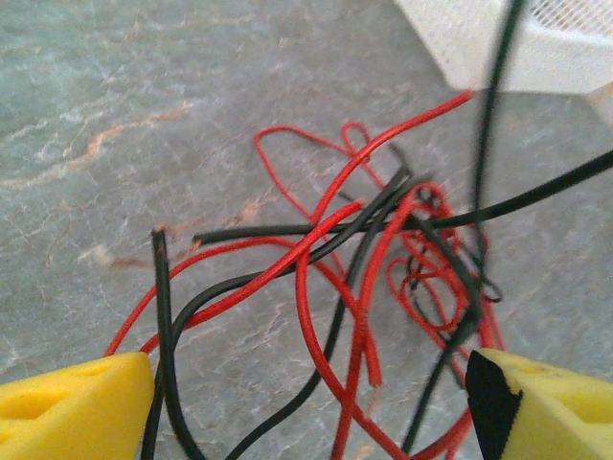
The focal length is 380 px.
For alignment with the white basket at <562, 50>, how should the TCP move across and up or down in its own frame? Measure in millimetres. Shift 259 millimetres to the right and 72 millimetres up.
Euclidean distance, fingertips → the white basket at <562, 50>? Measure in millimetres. Distance is 446 millimetres.
